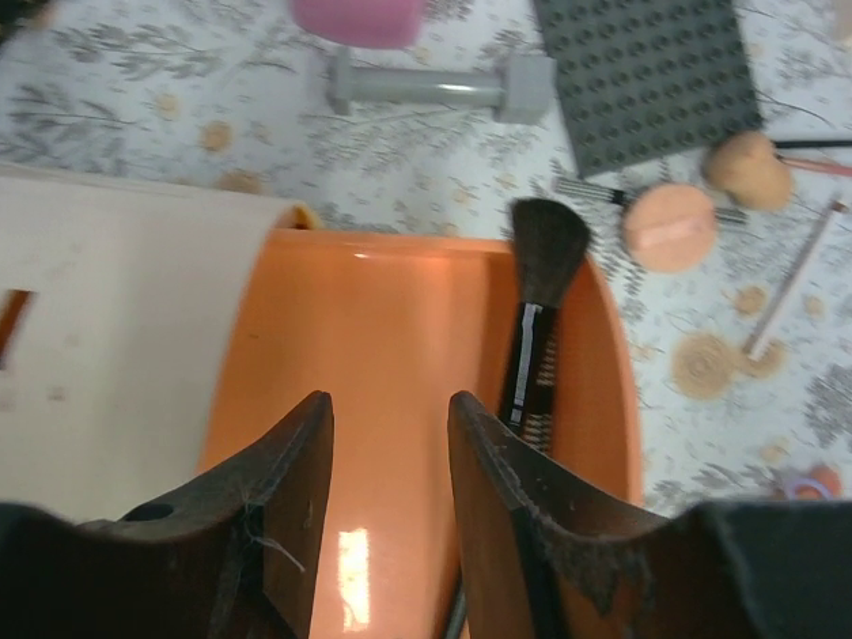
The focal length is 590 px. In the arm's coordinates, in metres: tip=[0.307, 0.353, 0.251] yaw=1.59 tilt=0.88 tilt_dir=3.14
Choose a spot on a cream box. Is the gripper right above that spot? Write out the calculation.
Cream box: at (83, 313)
Where the gripper would land: (388, 383)
Gap right in the picture ≈ -0.079 m
Gap up in the picture ≈ 0.024 m
Picture right, in the arm's axes = (cos(yaw), sin(yaw)) = (cos(1.59), sin(1.59)) = (-0.019, 1.000)
Picture up, in the arm's axes = (-sin(yaw), cos(yaw)) = (-1.000, -0.019)
Move = gap right · picture right + gap up · picture up = -0.079 · (-0.019, 1.000) + 0.024 · (-1.000, -0.019) = (-0.022, -0.079) m
Goal = tip + move = (0.307, 0.353) + (-0.022, -0.079) = (0.285, 0.274) m
Length of the move = √((-0.022)² + (-0.079)²) = 0.082 m
Lined up (within 0.02 m)? 0.082 ≥ 0.02, so no
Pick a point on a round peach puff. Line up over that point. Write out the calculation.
Round peach puff: at (670, 227)
Where the gripper would land: (388, 383)
Gap right in the picture ≈ 0.184 m
Gap up in the picture ≈ 0.084 m
Picture right, in the arm's axes = (cos(yaw), sin(yaw)) = (cos(1.59), sin(1.59)) = (-0.019, 1.000)
Picture up, in the arm's axes = (-sin(yaw), cos(yaw)) = (-1.000, -0.019)
Move = gap right · picture right + gap up · picture up = 0.184 · (-0.019, 1.000) + 0.084 · (-1.000, -0.019) = (-0.087, 0.182) m
Goal = tip + move = (0.307, 0.353) + (-0.087, 0.182) = (0.220, 0.535) m
Length of the move = √((-0.087)² + 0.182²) = 0.202 m
Already lined up (within 0.02 m)? 0.202 ≥ 0.02, so no
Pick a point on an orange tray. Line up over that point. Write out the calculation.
Orange tray: at (356, 326)
Where the gripper would land: (388, 383)
Gap right in the picture ≈ -0.012 m
Gap up in the picture ≈ 0.020 m
Picture right, in the arm's axes = (cos(yaw), sin(yaw)) = (cos(1.59), sin(1.59)) = (-0.019, 1.000)
Picture up, in the arm's axes = (-sin(yaw), cos(yaw)) = (-1.000, -0.019)
Move = gap right · picture right + gap up · picture up = -0.012 · (-0.019, 1.000) + 0.020 · (-1.000, -0.019) = (-0.020, -0.012) m
Goal = tip + move = (0.307, 0.353) + (-0.020, -0.012) = (0.287, 0.341) m
Length of the move = √((-0.020)² + (-0.012)²) = 0.023 m
Already lined up (within 0.02 m)? 0.023 ≥ 0.02, so no
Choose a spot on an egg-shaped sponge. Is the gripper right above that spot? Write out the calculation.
Egg-shaped sponge: at (749, 169)
Where the gripper would land: (388, 383)
Gap right in the picture ≈ 0.224 m
Gap up in the picture ≈ 0.117 m
Picture right, in the arm's axes = (cos(yaw), sin(yaw)) = (cos(1.59), sin(1.59)) = (-0.019, 1.000)
Picture up, in the arm's axes = (-sin(yaw), cos(yaw)) = (-1.000, -0.019)
Move = gap right · picture right + gap up · picture up = 0.224 · (-0.019, 1.000) + 0.117 · (-1.000, -0.019) = (-0.121, 0.222) m
Goal = tip + move = (0.307, 0.353) + (-0.121, 0.222) = (0.186, 0.575) m
Length of the move = √((-0.121)² + 0.222²) = 0.253 m
Lined up (within 0.02 m)? 0.253 ≥ 0.02, so no
